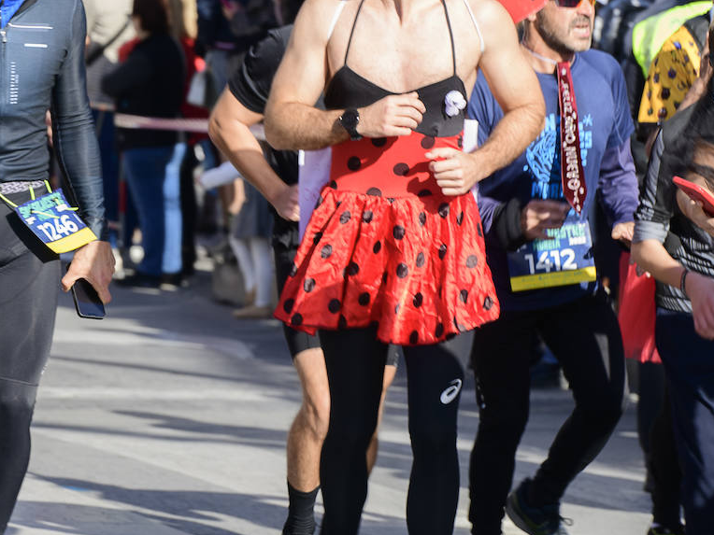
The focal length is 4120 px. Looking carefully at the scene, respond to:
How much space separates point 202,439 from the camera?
1709 cm

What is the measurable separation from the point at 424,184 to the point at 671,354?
1525mm

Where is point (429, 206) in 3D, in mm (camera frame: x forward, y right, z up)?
(10576, 186, 156)

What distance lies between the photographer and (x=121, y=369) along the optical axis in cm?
2037

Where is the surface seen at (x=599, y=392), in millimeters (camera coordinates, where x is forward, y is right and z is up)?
(12471, 735, -380)

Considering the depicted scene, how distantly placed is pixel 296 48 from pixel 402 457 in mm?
6093

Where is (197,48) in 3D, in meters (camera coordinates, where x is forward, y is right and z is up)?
(25.40, -0.98, 1.35)

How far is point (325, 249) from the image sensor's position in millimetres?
10537

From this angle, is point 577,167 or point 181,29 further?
point 181,29

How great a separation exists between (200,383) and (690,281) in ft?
31.6

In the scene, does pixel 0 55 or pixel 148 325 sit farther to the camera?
pixel 148 325

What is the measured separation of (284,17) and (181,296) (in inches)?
123

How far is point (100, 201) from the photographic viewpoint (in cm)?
1153

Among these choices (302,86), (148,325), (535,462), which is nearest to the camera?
(302,86)

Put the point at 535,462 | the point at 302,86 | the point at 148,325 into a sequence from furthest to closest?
the point at 148,325, the point at 535,462, the point at 302,86

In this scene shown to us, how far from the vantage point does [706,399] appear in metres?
11.7

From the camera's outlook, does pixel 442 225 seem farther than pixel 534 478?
No

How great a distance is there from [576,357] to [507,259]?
0.43 meters

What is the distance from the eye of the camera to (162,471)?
15.7 meters

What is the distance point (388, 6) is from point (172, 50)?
48.6ft

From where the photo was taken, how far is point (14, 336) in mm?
11074

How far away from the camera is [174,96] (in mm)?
25502

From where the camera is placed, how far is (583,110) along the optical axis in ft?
41.1
